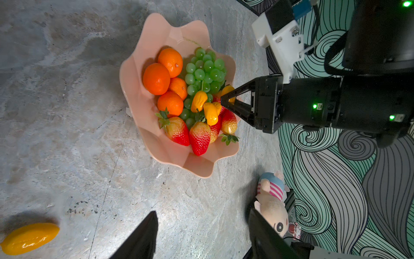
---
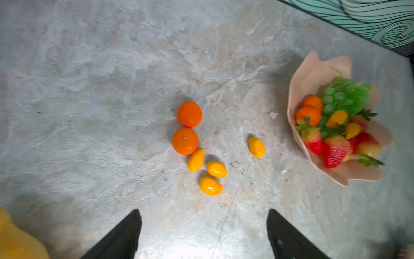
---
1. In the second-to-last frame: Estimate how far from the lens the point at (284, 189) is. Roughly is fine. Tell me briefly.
Somewhere near 17 inches.
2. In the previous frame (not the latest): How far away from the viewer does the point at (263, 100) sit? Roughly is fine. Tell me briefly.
Estimated at 7 inches.
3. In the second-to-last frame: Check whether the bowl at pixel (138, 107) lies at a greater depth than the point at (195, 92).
no
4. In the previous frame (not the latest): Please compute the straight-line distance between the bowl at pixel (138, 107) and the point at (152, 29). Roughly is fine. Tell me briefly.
Roughly 4 inches.
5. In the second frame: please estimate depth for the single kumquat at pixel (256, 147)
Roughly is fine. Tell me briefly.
The single kumquat at pixel (256, 147) sits about 11 inches away.
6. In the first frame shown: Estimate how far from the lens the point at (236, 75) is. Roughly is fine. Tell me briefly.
About 17 inches.
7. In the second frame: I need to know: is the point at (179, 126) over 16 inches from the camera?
no
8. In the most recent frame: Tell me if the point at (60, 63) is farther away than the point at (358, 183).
no
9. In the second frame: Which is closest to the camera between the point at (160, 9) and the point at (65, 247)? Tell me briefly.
Should be the point at (65, 247).
